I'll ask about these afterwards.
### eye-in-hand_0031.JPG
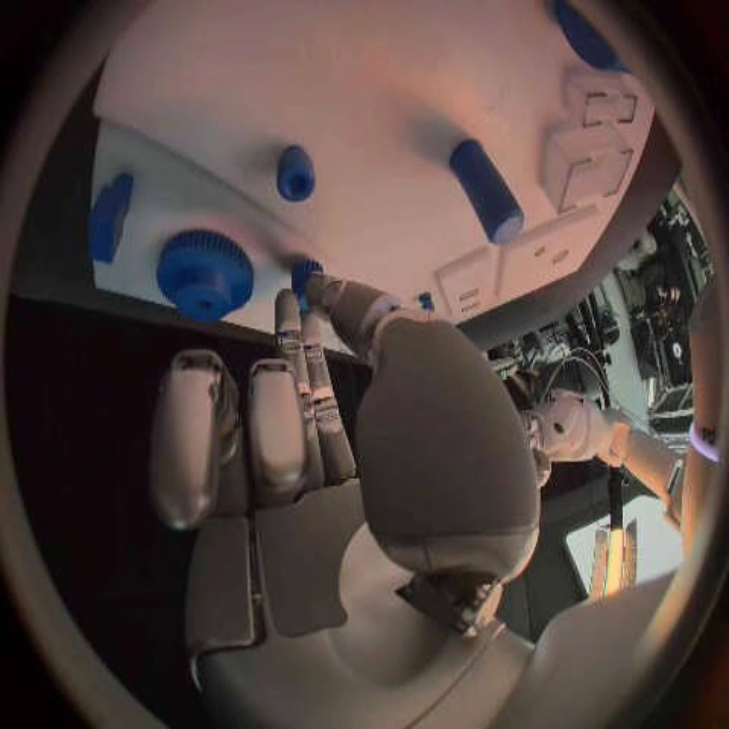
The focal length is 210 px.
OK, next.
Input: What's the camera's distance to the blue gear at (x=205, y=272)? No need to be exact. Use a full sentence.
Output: Seen from the camera, the blue gear at (x=205, y=272) lies at a depth of 9 centimetres.
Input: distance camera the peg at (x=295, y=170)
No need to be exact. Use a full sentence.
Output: The picture puts the peg at (x=295, y=170) at a depth of 5 centimetres.
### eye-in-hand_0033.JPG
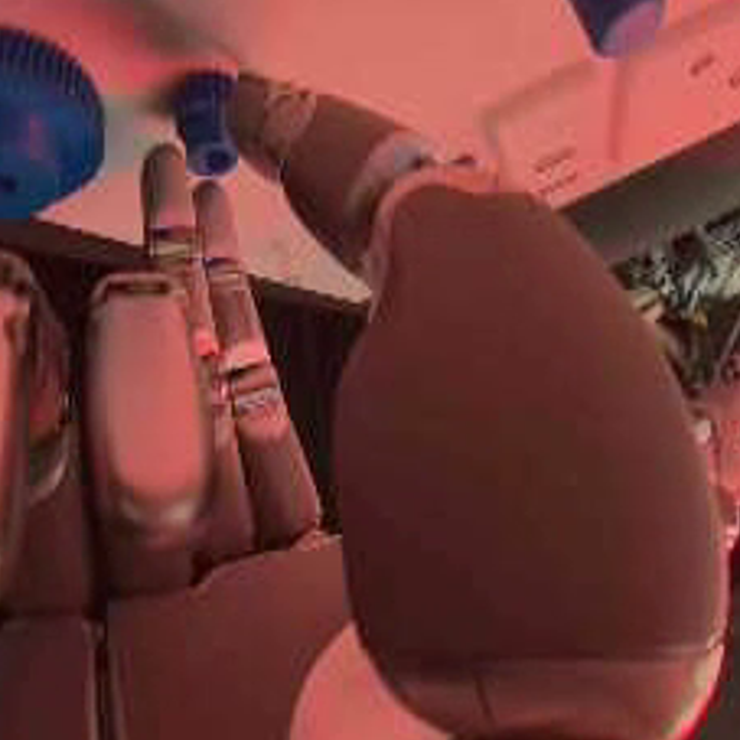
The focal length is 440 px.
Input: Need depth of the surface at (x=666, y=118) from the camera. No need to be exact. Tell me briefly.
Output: The scene depth at the surface at (x=666, y=118) is 20 centimetres.
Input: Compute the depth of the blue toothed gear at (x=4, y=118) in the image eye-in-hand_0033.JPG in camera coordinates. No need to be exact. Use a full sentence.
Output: Seen from the camera, the blue toothed gear at (x=4, y=118) in the image eye-in-hand_0033.JPG lies at a depth of 8 centimetres.
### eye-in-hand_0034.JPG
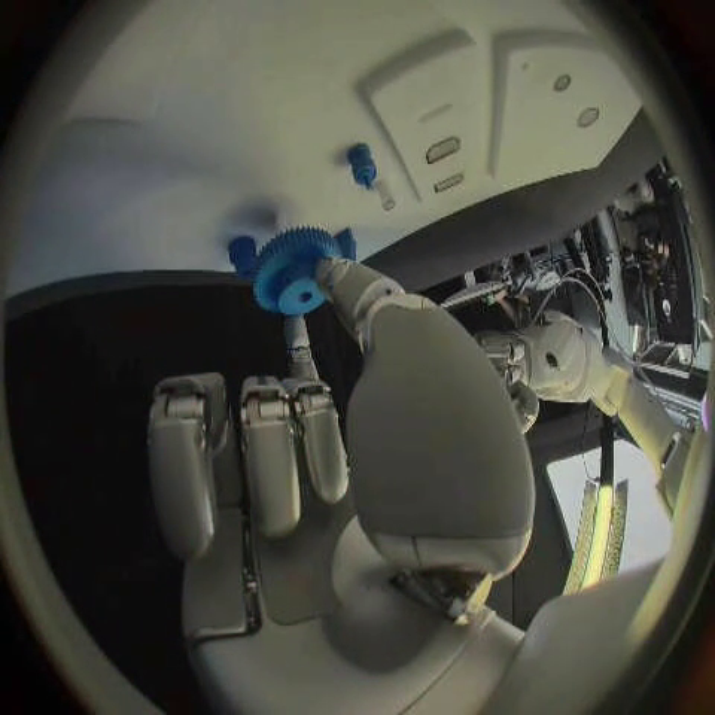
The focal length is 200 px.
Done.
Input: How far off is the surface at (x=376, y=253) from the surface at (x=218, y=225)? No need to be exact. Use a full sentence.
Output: Going straight from the surface at (x=218, y=225) to the surface at (x=376, y=253) covers 19 centimetres.
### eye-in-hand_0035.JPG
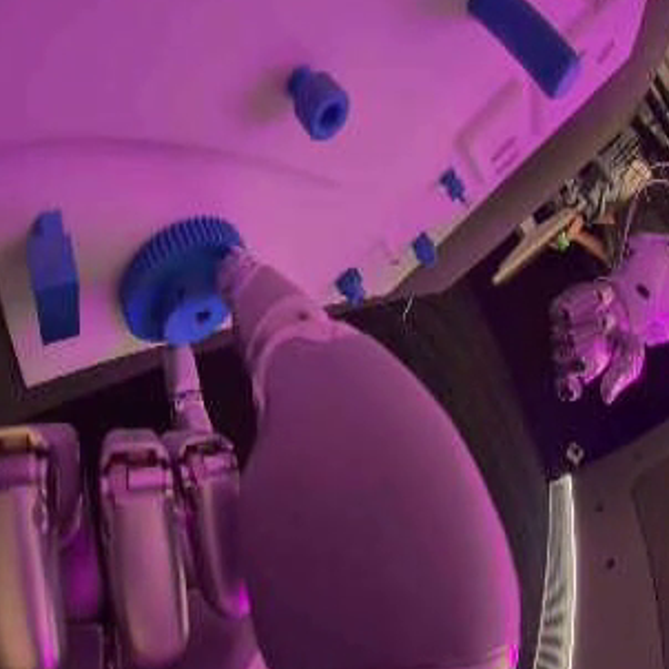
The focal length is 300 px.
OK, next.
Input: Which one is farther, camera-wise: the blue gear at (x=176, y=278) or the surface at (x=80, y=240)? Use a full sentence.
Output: From the camera's viewpoint, the farther of the blue gear at (x=176, y=278) and the surface at (x=80, y=240) is the blue gear at (x=176, y=278).
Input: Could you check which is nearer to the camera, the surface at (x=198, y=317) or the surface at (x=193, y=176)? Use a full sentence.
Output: In the depth comparison of the surface at (x=198, y=317) and the surface at (x=193, y=176), the closer one is the surface at (x=193, y=176).
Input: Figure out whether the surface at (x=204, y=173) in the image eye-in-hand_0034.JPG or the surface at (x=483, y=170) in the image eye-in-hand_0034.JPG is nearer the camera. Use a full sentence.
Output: Comparing the surface at (x=483, y=170) in the image eye-in-hand_0034.JPG and the surface at (x=204, y=173) in the image eye-in-hand_0034.JPG, the smaller distance from the camera belongs to the surface at (x=204, y=173) in the image eye-in-hand_0034.JPG.
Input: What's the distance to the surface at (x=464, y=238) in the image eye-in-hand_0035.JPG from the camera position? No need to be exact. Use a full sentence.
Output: The scene depth at the surface at (x=464, y=238) in the image eye-in-hand_0035.JPG is 40 centimetres.
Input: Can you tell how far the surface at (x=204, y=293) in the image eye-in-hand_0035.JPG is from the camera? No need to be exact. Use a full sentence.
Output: The z-distance from the camera to the surface at (x=204, y=293) in the image eye-in-hand_0035.JPG is 11 centimetres.
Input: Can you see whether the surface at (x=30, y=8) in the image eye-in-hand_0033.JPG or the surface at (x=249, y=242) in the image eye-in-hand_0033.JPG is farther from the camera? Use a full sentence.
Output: Of the surface at (x=30, y=8) in the image eye-in-hand_0033.JPG and the surface at (x=249, y=242) in the image eye-in-hand_0033.JPG, the more distant from the viewpoint is the surface at (x=249, y=242) in the image eye-in-hand_0033.JPG.
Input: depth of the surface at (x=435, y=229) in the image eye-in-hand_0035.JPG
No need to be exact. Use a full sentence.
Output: Measured from the camera, the surface at (x=435, y=229) in the image eye-in-hand_0035.JPG is 30 centimetres away.
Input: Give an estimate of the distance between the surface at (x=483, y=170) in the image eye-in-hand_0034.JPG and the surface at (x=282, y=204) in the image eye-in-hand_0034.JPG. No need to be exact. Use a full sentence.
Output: The distance separating the surface at (x=483, y=170) in the image eye-in-hand_0034.JPG and the surface at (x=282, y=204) in the image eye-in-hand_0034.JPG is roughly 15 centimetres.
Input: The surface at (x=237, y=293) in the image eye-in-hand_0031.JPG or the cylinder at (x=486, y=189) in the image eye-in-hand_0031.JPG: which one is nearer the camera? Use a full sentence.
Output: Between the surface at (x=237, y=293) in the image eye-in-hand_0031.JPG and the cylinder at (x=486, y=189) in the image eye-in-hand_0031.JPG, the lens is nearest to the cylinder at (x=486, y=189) in the image eye-in-hand_0031.JPG.
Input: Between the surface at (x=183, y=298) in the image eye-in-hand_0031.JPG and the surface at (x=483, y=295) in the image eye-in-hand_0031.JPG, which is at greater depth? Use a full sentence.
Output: Comparing the surface at (x=483, y=295) in the image eye-in-hand_0031.JPG and the surface at (x=183, y=298) in the image eye-in-hand_0031.JPG, the more distant object is the surface at (x=483, y=295) in the image eye-in-hand_0031.JPG.
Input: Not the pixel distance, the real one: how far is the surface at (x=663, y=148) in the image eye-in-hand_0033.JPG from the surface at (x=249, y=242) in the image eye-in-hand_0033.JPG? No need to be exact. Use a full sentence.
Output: The surface at (x=663, y=148) in the image eye-in-hand_0033.JPG and the surface at (x=249, y=242) in the image eye-in-hand_0033.JPG are 27 centimetres apart.
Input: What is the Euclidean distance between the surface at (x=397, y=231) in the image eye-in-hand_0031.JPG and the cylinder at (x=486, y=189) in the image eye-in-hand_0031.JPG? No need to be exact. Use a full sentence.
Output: The actual distance between the surface at (x=397, y=231) in the image eye-in-hand_0031.JPG and the cylinder at (x=486, y=189) in the image eye-in-hand_0031.JPG is close to 6 centimetres.
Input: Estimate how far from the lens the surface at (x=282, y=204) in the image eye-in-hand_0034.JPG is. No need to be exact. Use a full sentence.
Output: The distance between the camera and the surface at (x=282, y=204) in the image eye-in-hand_0034.JPG comes out to 11 centimetres.
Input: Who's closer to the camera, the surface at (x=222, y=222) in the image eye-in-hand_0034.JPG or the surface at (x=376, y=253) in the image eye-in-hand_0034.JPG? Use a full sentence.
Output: From the camera's viewpoint, the closer of the surface at (x=222, y=222) in the image eye-in-hand_0034.JPG and the surface at (x=376, y=253) in the image eye-in-hand_0034.JPG is the surface at (x=222, y=222) in the image eye-in-hand_0034.JPG.
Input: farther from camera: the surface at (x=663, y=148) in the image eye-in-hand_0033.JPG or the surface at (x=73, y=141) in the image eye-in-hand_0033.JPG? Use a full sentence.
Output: Comparing the surface at (x=663, y=148) in the image eye-in-hand_0033.JPG with the surface at (x=73, y=141) in the image eye-in-hand_0033.JPG, the object at greater depth is the surface at (x=663, y=148) in the image eye-in-hand_0033.JPG.
